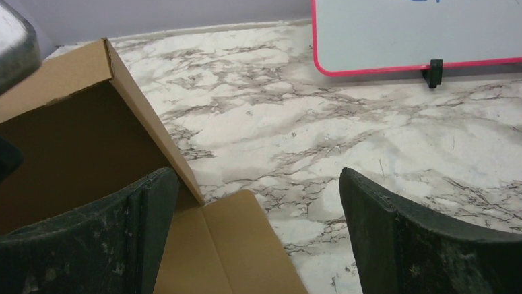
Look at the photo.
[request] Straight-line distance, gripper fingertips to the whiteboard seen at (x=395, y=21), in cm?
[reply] Approx. 32.5 cm.
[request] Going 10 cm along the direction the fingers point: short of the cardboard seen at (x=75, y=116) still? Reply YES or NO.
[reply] NO.
